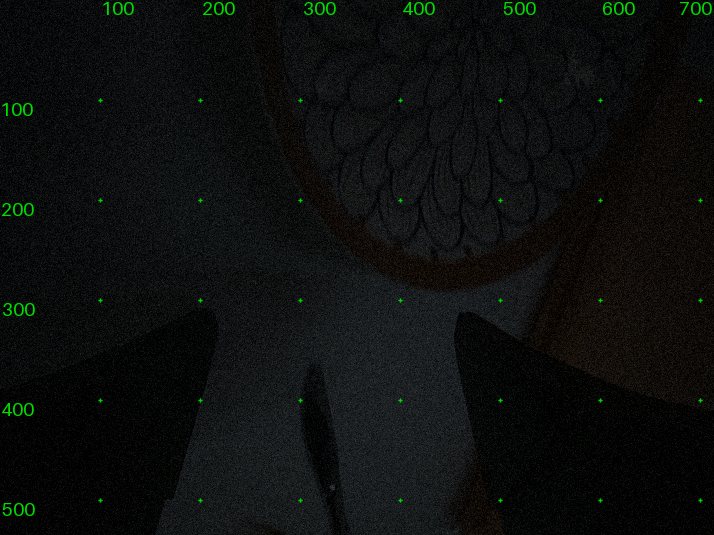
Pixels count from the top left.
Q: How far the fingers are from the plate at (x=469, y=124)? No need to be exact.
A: 11 centimeters
